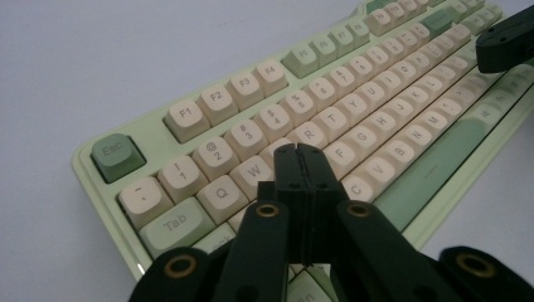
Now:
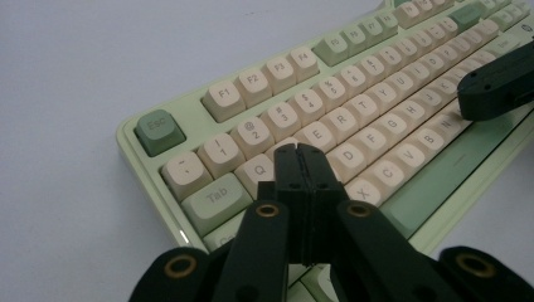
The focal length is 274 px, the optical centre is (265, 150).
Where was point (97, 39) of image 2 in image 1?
[63, 56]
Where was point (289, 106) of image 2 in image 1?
[254, 123]
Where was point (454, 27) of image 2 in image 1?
[425, 33]
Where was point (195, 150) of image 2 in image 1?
[155, 175]
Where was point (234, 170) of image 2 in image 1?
[196, 194]
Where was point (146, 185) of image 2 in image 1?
[102, 214]
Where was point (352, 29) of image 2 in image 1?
[321, 39]
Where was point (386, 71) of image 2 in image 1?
[356, 81]
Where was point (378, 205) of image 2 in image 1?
hidden
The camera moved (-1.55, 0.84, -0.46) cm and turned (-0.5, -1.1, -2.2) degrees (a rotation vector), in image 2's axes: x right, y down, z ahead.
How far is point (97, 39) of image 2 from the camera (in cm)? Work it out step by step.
Same point in image 1: (63, 56)
Lens distortion: small
Without the rotation = (63, 56) rotated by (0.5, 1.1, 2.2) degrees = (74, 47)
Disparity in x = 74 - 97 = -23 px
Pixels from centre = 74 - 265 = -191 px
Depth = (focal length * move right - pixels from centre * move ahead) / disparity = (274 * (-1.55) - (-191) * (-0.46)) / (-23) = (-424.7 - 87.86) / (-23) = -512.56 / (-23) = 22.3 cm
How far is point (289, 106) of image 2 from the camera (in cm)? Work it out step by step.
Same point in image 1: (254, 123)
Lens distortion: small
Without the rotation = (254, 123) rotated by (0.5, 1.1, 2.2) degrees = (260, 120)
Disparity in x = 260 - 289 = -29 px
Pixels from centre = 260 - 265 = -5 px
Depth = (focal length * move right - pixels from centre * move ahead) / disparity = (274 * (-1.55) - (-5) * (-0.46)) / (-29) = (-424.7 - 2.3) / (-29) = -427 / (-29) = 14.7 cm
